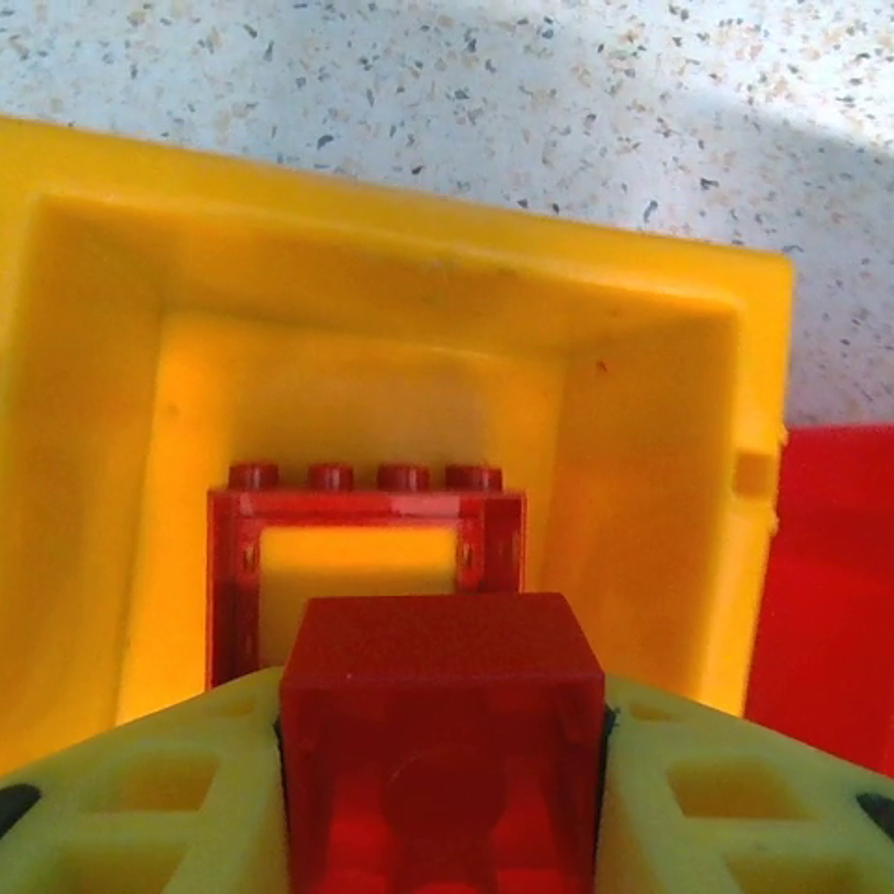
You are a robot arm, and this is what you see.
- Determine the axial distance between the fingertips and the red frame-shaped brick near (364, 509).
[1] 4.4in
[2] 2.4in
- [2] 2.4in
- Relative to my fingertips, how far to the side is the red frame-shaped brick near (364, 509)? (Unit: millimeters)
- 17mm to the left
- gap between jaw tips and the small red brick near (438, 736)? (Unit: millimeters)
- 22mm
